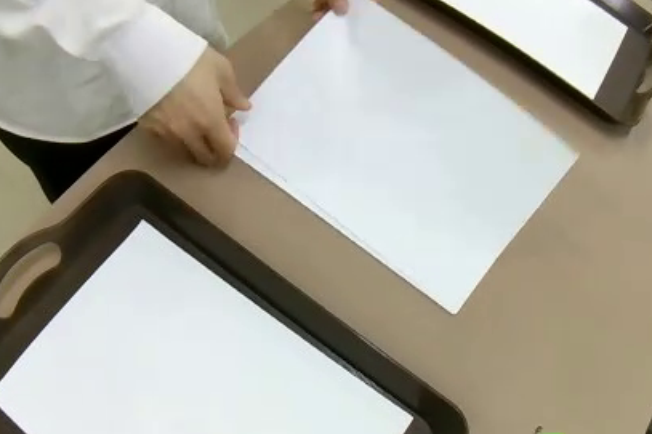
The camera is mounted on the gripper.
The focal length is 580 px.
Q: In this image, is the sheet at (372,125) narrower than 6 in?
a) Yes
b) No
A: b)
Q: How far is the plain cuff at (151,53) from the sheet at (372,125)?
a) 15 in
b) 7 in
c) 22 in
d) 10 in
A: d)
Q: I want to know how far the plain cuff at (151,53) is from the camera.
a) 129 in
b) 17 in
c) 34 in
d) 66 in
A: b)
